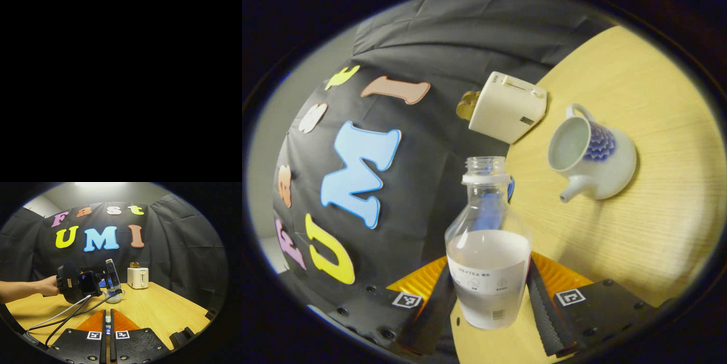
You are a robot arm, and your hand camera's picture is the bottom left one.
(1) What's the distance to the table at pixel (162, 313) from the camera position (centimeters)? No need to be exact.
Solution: 23
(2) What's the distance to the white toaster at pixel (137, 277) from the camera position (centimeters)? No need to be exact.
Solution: 55
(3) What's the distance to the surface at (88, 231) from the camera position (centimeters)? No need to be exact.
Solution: 70
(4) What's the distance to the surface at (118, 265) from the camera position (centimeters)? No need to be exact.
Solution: 76
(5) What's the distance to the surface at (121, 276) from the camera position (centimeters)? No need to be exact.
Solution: 78
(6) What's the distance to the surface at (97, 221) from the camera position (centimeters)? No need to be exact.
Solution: 71
